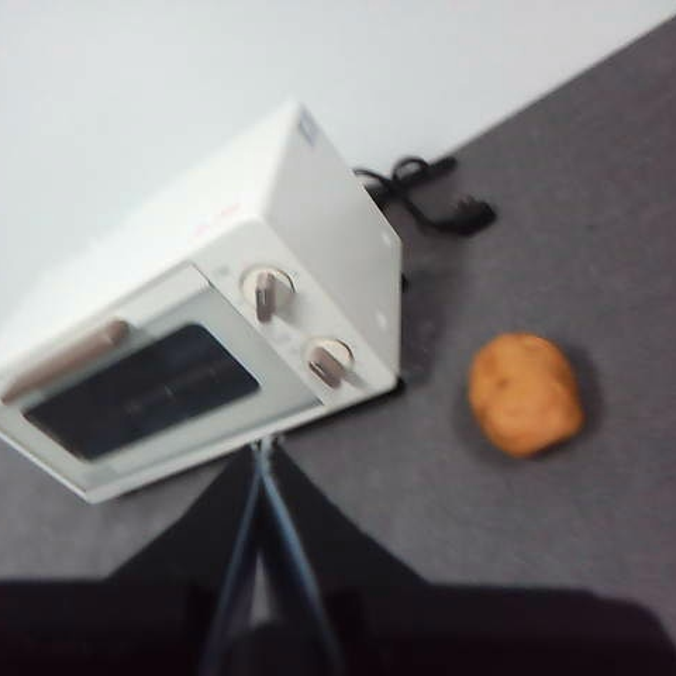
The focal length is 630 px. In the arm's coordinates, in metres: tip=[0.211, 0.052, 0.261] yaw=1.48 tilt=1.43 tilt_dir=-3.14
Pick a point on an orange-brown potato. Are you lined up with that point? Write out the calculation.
Orange-brown potato: at (523, 387)
Where the gripper would land if it went straight down: below the picture
Error right in the picture ≈ 0.056 m
Error up in the picture ≈ 0.199 m
Picture right, in the arm's axes = (cos(yaw), sin(yaw)) = (cos(1.48), sin(1.48)) = (0.091, 0.996)
Picture up, in the arm's axes = (-sin(yaw), cos(yaw)) = (-0.996, 0.091)
Move = error right * picture right + error up * picture up = 0.056 * (0.091, 0.996) + 0.199 * (-0.996, 0.091) = (-0.193, 0.074) m
Target = tip + move = (0.211, 0.052) + (-0.193, 0.074) = (0.018, 0.126) m
Length of the move = sqrt((-0.193)^2 + 0.074^2) = 0.207 m
Lined up (within 0.02 m)? 0.207 >= 0.02, so no
